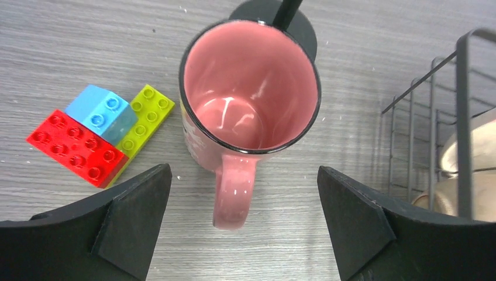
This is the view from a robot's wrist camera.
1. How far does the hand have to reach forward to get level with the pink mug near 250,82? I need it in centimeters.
9.6 cm
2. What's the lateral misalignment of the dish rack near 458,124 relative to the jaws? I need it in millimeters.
right 162 mm
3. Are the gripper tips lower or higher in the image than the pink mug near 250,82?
lower
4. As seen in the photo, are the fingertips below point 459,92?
yes
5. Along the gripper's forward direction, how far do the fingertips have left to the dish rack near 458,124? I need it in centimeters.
4.8 cm
